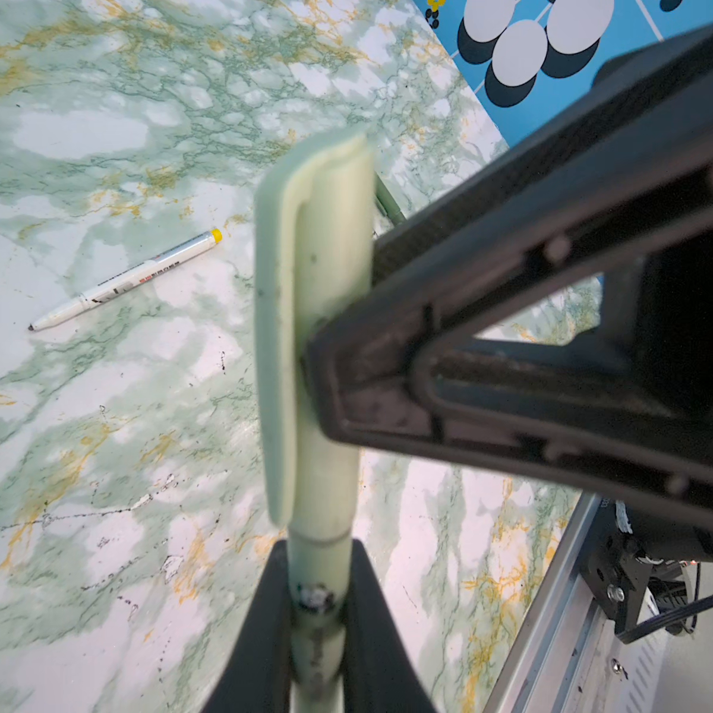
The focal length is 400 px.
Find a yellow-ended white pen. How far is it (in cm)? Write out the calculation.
Location: (122, 282)
Edge pixels: (30, 329), (221, 234)
Span in pixels = sqrt((221 - 30)^2 + (329 - 234)^2) = 213 px
Physical span ≈ 13.0 cm
Depth = focal length * physical span / span in pixels = 400 * 13.0 / 213 = 24.4 cm
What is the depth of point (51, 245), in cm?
23.7
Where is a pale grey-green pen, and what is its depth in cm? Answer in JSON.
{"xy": [314, 648], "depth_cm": 7.4}
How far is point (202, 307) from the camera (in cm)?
27.0
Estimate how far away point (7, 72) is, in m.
0.260
